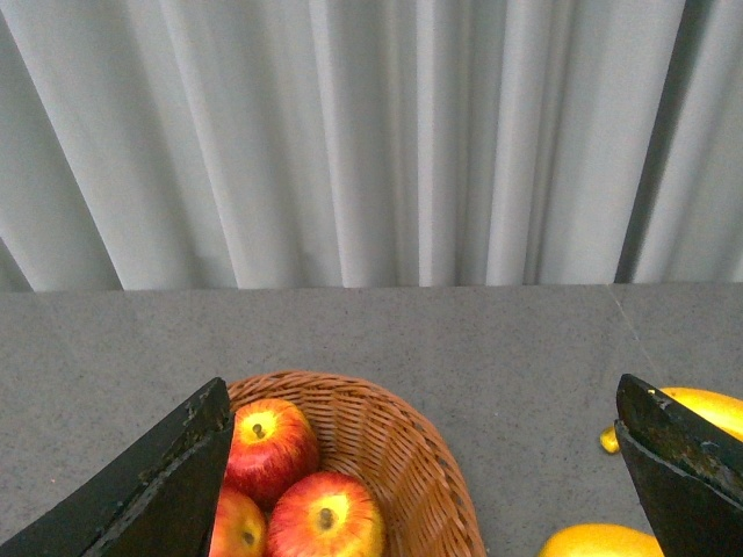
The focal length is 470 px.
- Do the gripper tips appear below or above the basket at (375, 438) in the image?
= above
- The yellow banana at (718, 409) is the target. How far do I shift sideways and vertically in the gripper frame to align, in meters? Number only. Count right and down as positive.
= 0.261, 0.192
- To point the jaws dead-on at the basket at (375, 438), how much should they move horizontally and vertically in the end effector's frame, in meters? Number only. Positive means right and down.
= -0.005, 0.203
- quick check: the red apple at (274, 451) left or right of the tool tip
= left
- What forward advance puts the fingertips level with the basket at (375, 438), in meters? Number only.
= 0.166
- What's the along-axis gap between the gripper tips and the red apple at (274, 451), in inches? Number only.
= 5.1
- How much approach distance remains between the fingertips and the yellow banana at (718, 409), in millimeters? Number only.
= 183
